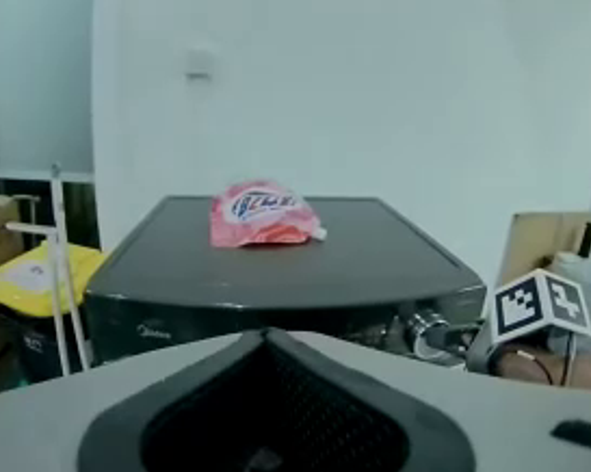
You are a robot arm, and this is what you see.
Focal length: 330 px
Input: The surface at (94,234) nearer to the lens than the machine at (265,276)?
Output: no
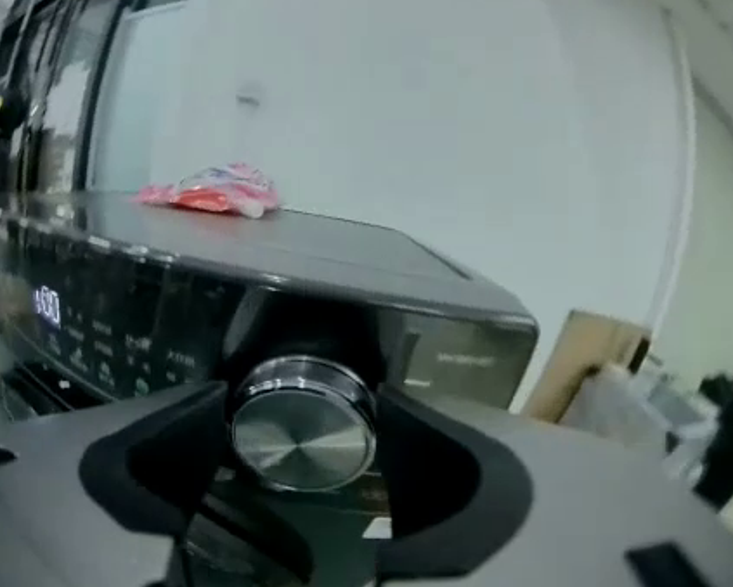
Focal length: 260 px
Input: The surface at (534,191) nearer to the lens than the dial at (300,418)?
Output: no
